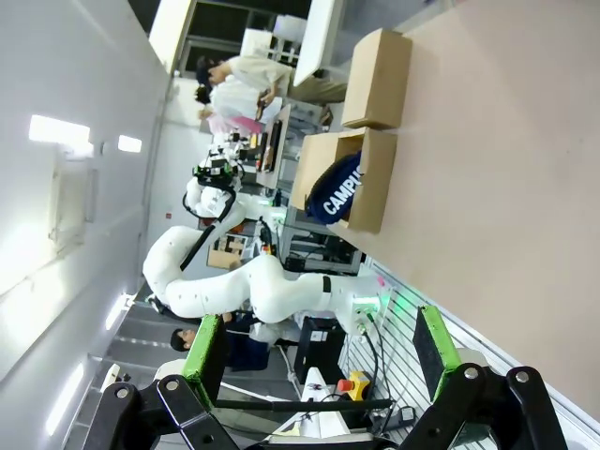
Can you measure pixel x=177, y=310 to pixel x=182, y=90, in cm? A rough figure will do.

~602cm

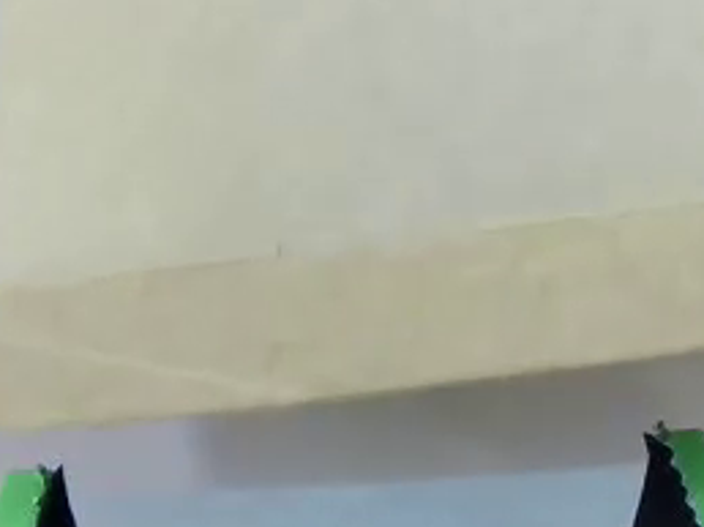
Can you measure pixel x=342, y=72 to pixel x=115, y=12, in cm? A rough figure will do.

~3cm

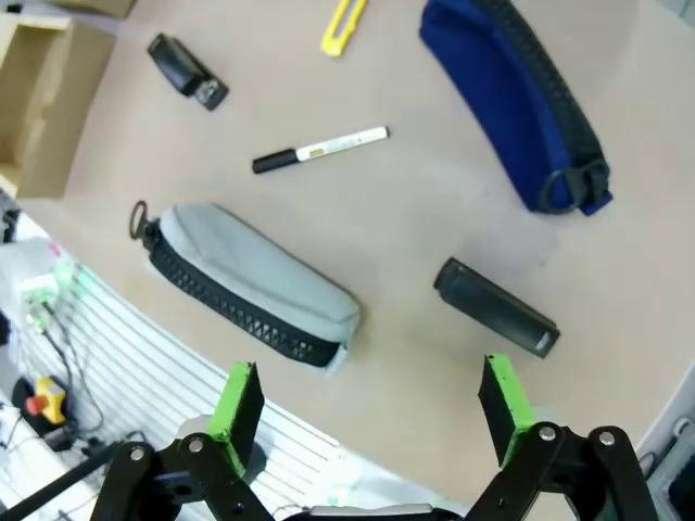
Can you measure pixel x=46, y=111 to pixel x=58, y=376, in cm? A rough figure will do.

~60cm

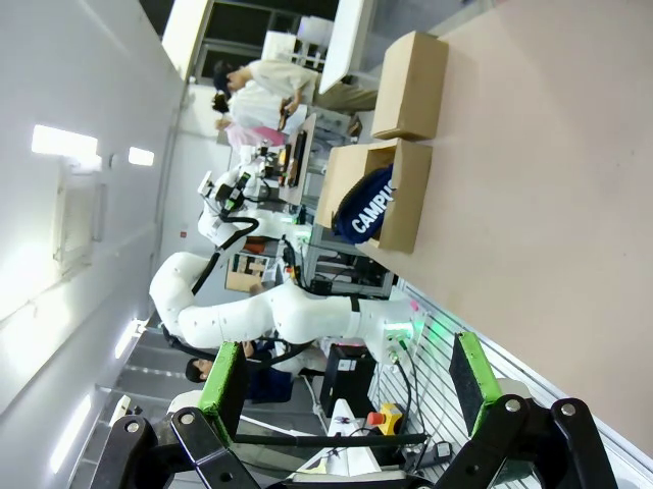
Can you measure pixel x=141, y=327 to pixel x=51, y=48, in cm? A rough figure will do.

~407cm

